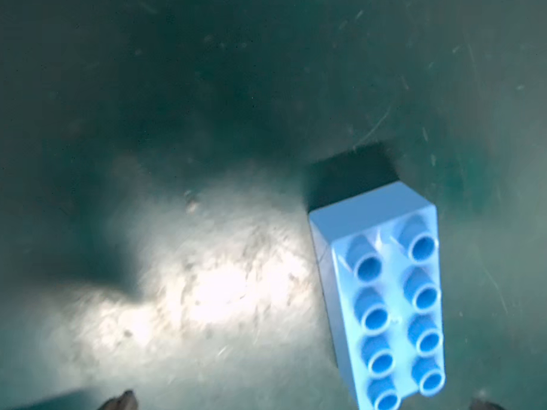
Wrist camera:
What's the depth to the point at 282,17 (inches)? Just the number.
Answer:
3.9
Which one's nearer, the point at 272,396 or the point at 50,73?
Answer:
point at 50,73
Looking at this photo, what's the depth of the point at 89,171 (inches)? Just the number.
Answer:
4.1
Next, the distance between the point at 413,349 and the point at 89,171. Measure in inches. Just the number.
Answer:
4.0
